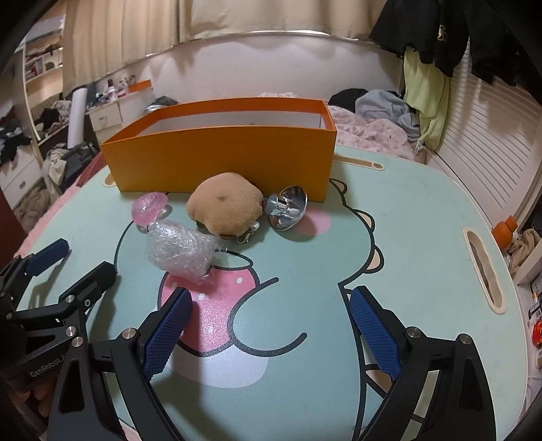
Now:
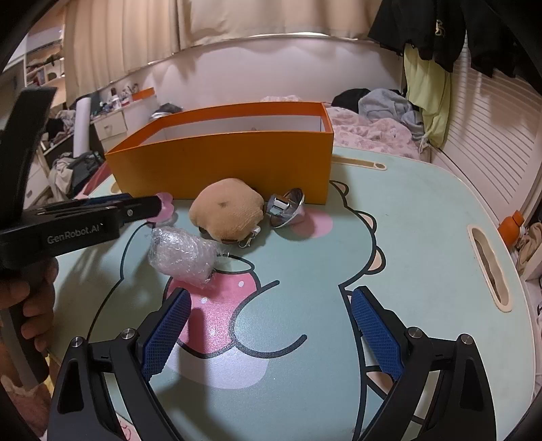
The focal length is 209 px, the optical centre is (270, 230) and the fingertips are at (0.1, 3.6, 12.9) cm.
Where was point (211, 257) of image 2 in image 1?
[209, 253]
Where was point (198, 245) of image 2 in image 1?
[196, 239]
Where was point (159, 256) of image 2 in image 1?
[155, 251]
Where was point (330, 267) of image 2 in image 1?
[329, 266]
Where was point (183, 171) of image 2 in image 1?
[182, 163]
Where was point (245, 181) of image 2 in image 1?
[244, 176]
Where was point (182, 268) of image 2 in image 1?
[179, 263]
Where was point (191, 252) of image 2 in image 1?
[189, 247]
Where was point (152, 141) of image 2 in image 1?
[149, 132]
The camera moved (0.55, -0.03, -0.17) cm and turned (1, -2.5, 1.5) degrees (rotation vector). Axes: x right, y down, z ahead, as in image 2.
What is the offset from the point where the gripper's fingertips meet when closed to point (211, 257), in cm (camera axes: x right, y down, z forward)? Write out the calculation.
In image 1: (209, 253)
Lens distortion: small
Without the rotation = (209, 253) rotated by (-1, 2.5, -1.5) degrees = (219, 258)
Disparity in x = 219 - 211 = 8 px, too small to triangulate
Depth by eye ≈ 11.9 cm
Right of the camera ≈ -3.5 cm
Down from the camera ≈ 1.6 cm
From the fingertips = (right, down, depth) - fingertips = (-3.5, 1.6, 11.9) - (0.1, 3.6, 12.9) = (-3.6, -2.0, -1.0) cm
Is that point where the fingertips would close? no
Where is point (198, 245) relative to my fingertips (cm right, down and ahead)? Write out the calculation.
In image 1: (196, 239)
Lens distortion: small
Without the rotation = (196, 239) rotated by (-1, 2.5, -1.5) degrees = (206, 244)
Disparity in x = 206 - 198 = 8 px, too small to triangulate
Depth by eye ≈ 11.6 cm
Right of the camera ≈ -4.2 cm
Down from the camera ≈ 0.9 cm
From the fingertips = (right, down, depth) - fingertips = (-4.2, 0.9, 11.6) - (0.1, 3.6, 12.9) = (-4.3, -2.7, -1.3) cm
Is that point where the fingertips would close? no
